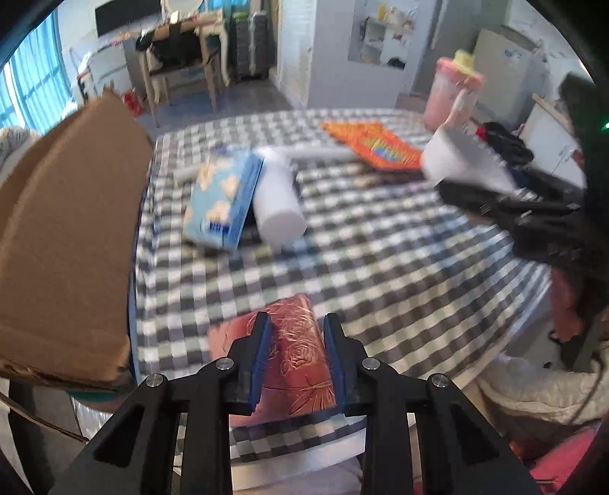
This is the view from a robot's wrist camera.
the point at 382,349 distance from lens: 5.6 in
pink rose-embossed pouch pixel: 293,343
